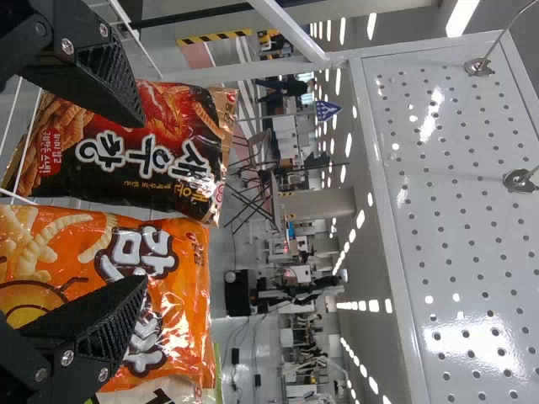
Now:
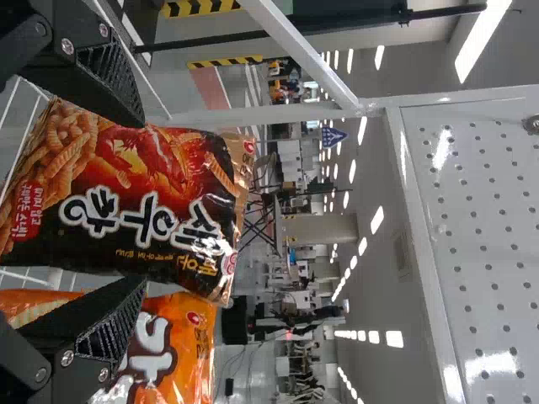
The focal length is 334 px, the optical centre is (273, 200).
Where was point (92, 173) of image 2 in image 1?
[99, 121]
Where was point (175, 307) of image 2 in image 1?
[175, 227]
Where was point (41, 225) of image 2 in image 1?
[62, 163]
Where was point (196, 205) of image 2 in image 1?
[188, 144]
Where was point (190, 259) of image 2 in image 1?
[185, 188]
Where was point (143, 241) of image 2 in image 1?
[146, 174]
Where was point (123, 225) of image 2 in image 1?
[128, 161]
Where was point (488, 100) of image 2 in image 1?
[437, 48]
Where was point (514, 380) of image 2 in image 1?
[444, 266]
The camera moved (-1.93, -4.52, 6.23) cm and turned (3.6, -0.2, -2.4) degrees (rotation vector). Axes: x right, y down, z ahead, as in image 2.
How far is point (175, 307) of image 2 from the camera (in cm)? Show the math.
Match in image 1: (175, 227)
Lens distortion: small
Corrected for the turn = (175, 227) rotated by (-3.6, 0.2, 2.4) degrees = (174, 244)
Parallax in y = 244 - 307 = -63 px
Pixels from centre = 244 - 200 = 44 px
Depth = (focal length × move down - pixels from centre × move ahead) / parallax = (334 × (-4.52) - 44 × 6.23) / (-63) = (-1509.68 - 274.12) / (-63) = -1783.8 / (-63) = 28.3 cm
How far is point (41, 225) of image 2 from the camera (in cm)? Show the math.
Match in image 1: (62, 163)
Lens distortion: small
Corrected for the turn = (62, 163) rotated by (-3.6, 0.2, 2.4) degrees = (66, 175)
Parallax in y = 175 - 225 = -50 px
Pixels from centre = 175 - 200 = -25 px
Depth = (focal length × move down - pixels from centre × move ahead) / parallax = (334 × (-4.52) - (-25) × 6.23) / (-50) = (-1509.68 - (-155.75)) / (-50) = -1353.93 / (-50) = 27.1 cm
